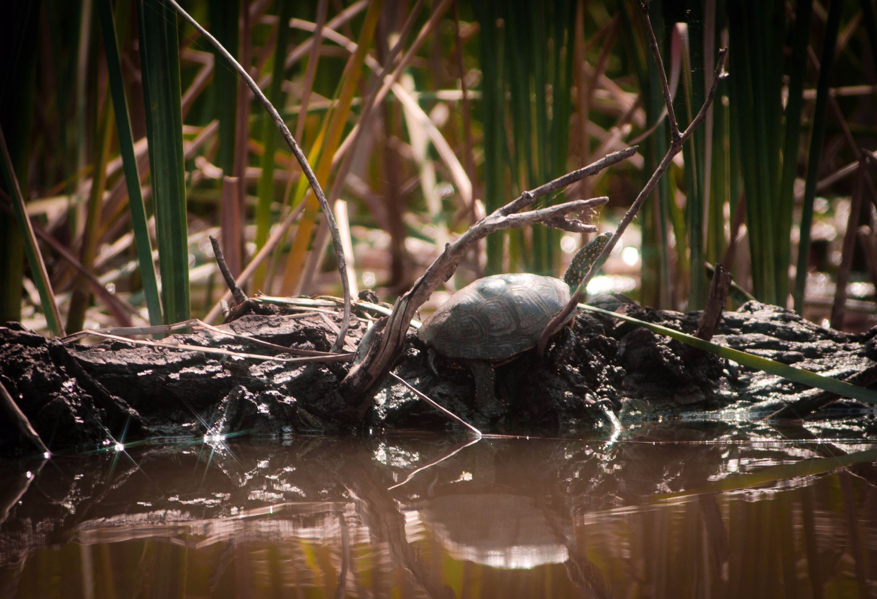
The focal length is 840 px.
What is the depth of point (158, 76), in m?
0.766
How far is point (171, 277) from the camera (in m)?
0.788
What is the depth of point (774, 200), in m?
0.871
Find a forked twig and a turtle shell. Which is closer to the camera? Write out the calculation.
Forked twig: at (652, 180), depth: about 65.5 cm
Turtle shell: at (494, 316), depth: about 82.9 cm
Comparison: 65.5 < 82.9
Answer: forked twig
